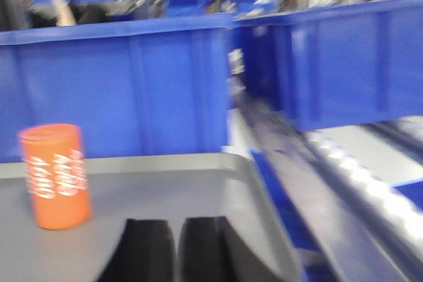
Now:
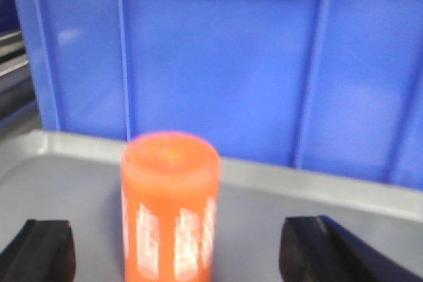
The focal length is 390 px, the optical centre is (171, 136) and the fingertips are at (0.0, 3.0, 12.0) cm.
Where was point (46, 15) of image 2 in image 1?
out of view
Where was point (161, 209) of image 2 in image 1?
[44, 156]
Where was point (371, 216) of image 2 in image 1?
[193, 171]
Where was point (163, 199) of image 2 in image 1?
[43, 149]
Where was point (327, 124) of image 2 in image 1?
[158, 126]
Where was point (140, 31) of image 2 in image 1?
[33, 86]
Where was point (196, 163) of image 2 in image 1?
[61, 131]
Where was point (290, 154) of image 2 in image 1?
[143, 148]
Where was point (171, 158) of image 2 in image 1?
[47, 131]
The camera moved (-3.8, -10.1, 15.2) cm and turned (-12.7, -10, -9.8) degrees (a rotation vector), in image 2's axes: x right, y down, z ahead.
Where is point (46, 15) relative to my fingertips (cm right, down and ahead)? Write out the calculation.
Same point in image 1: out of view, so can't triangulate
Estimated depth: about 30.9 cm
Right of the camera = (x - centre x) * depth / focal length = (46 - 171) * 30.9 / 390 = -9.9 cm
Down from the camera = (y - centre y) * depth / focal length = (15 - 136) * 30.9 / 390 = -9.6 cm
Offset = (right, down, depth) - fingertips = (-9.9, -9.6, 30.9) - (0.0, 3.0, 12.0) = (-9.9, -12.6, 18.9) cm
Between the fingers? no
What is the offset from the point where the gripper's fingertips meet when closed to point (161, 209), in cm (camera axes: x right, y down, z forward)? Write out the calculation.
Same point in image 1: (44, 156)
Lens distortion: small
With the camera's turn undone = (44, 156) rotated by (12.7, 10, 9.8) degrees = (120, 54)
Shift in y = 54 - 209 = -155 px
Pixels from centre = 54 - 136 = -82 px
Depth = (focal length * move down - pixels from centre * move ahead) / shift = (390 * (-10.1) - (-82) * 15.2) / (-155) = (-3939 - (-1246.4)) / (-155) = -2692.6 / (-155) = 17.4 cm
Right of the camera = (x - centre x) * depth / focal length = (161 - 171) * 17.4 / 390 = -0.4 cm
Down from the camera = (y - centre y) * depth / focal length = (209 - 136) * 17.4 / 390 = 3.3 cm
Offset = (right, down, depth) - fingertips = (-0.4, 3.3, 17.4) - (0.0, 3.0, 12.0) = (-0.4, 0.3, 5.4) cm
Between the fingers? no
